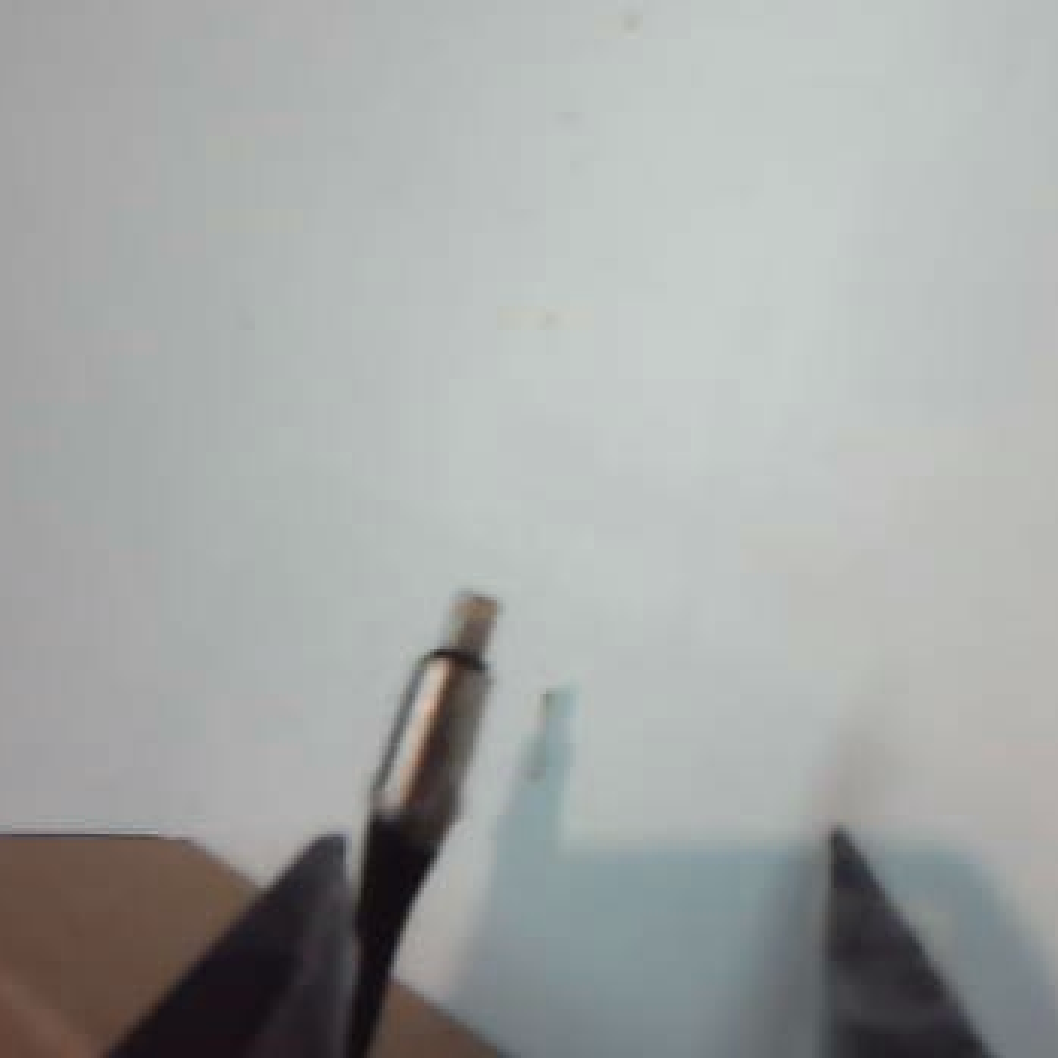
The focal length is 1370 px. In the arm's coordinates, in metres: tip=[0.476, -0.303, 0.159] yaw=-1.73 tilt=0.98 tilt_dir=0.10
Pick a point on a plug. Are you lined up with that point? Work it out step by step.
Plug: at (453, 689)
Spot straight below the gripper: (928, 934)
Offset right in the image: about -0.036 m
Offset up in the image: about 0.022 m
Image right, in the arm's axes = (cos(yaw), sin(yaw)) = (cos(-1.73), sin(-1.73)) = (-0.159, -0.987)
Image up, in the arm's axes = (-sin(yaw), cos(yaw)) = (0.987, -0.159)
Move = offset right * image right + offset up * image up = -0.036 * (-0.159, -0.987) + 0.022 * (0.987, -0.159) = (0.027, 0.032) m
New position = tip + move = (0.476, -0.303) + (0.027, 0.032) = (0.503, -0.271) m
Distance to move = sqrt(0.027^2 + 0.032^2) = 0.042 m
Lined up (within 0.02 m)? 0.042 >= 0.02, so no
